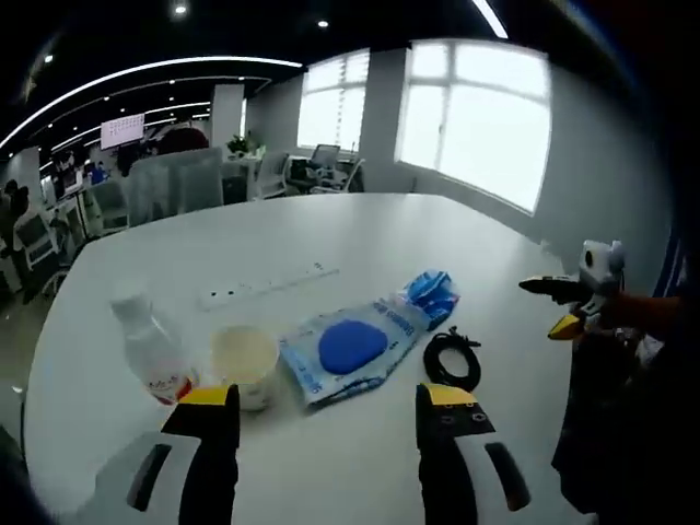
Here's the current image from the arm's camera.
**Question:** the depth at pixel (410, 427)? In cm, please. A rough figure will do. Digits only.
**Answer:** 22

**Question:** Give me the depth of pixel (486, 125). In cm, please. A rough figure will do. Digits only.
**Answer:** 155

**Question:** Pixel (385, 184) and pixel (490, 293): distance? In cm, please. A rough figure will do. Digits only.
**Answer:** 254

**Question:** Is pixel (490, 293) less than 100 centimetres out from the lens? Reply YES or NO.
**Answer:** YES

